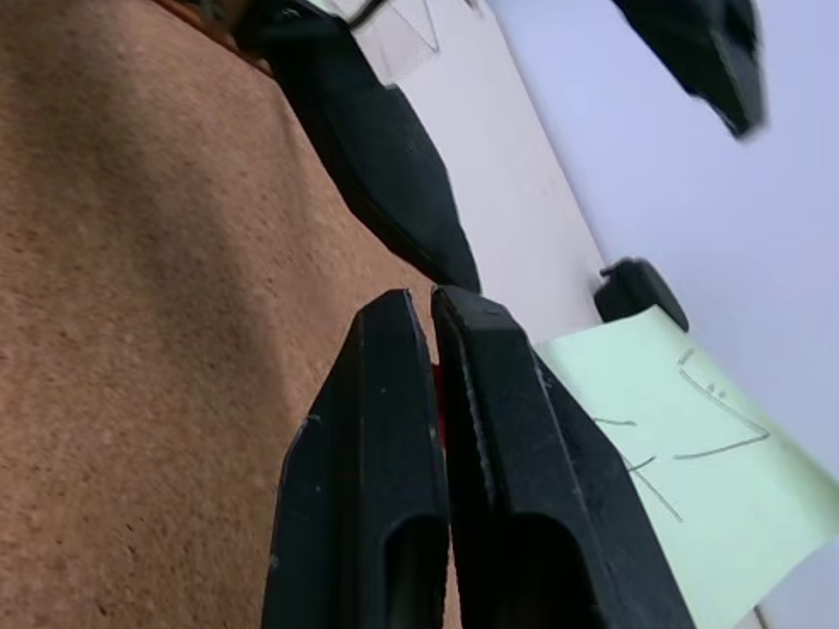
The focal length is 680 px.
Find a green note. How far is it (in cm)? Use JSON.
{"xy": [737, 501], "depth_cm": 16.3}
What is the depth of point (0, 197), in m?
0.15
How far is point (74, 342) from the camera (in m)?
0.15
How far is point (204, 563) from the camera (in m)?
0.15
